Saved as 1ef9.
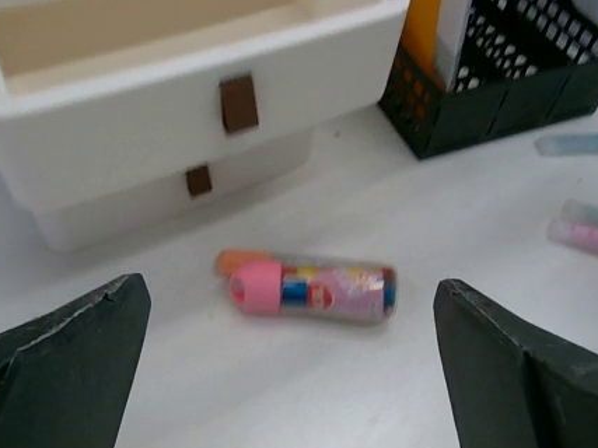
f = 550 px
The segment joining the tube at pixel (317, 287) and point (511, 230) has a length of 8.6 inches.
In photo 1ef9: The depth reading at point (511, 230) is 20.9 inches.
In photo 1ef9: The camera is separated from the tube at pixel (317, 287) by 17.1 inches.
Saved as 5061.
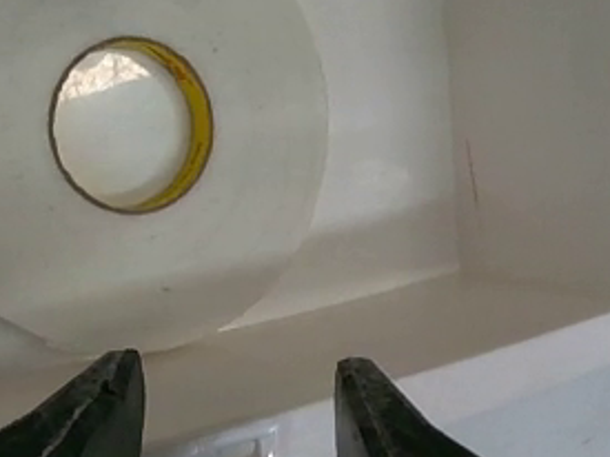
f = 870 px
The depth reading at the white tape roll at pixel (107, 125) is 8.8 inches.
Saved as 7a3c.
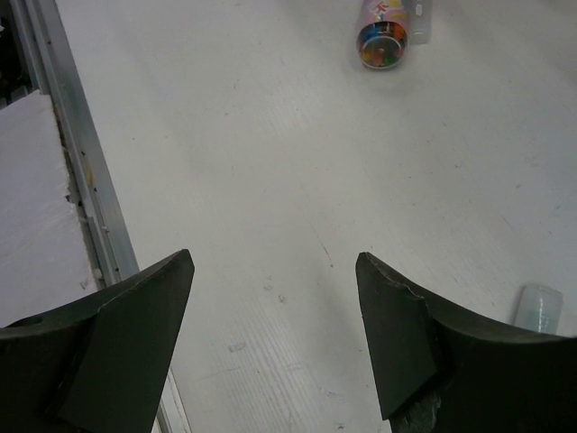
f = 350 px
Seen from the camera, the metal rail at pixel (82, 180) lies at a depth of 14.6 inches.
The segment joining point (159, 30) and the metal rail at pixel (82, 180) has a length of 7.7 inches.
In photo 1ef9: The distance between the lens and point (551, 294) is 19.2 inches.
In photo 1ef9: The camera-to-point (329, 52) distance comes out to 13.4 inches.
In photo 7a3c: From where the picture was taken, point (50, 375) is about 2.4 inches away.
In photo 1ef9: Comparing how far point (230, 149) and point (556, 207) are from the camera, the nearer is point (230, 149).
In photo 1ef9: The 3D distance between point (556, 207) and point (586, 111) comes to 6.5 inches.
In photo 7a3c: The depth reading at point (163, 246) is 12.6 inches.
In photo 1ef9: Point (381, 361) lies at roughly 17.3 inches from the camera.
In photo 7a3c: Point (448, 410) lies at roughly 2.7 inches from the camera.
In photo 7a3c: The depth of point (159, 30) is 16.1 inches.
